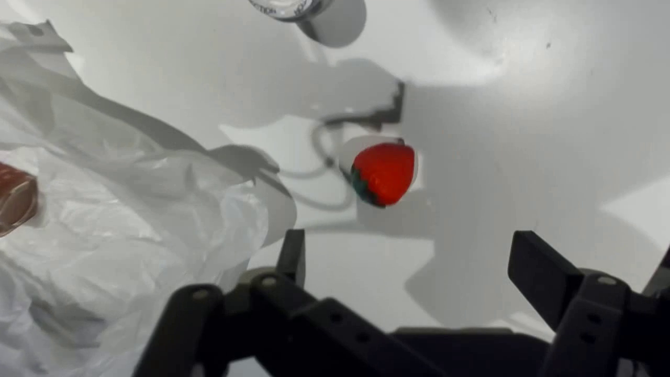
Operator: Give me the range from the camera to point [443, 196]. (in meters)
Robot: 0.309m
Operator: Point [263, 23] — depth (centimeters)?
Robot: 26.1cm
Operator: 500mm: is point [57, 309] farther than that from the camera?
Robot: No
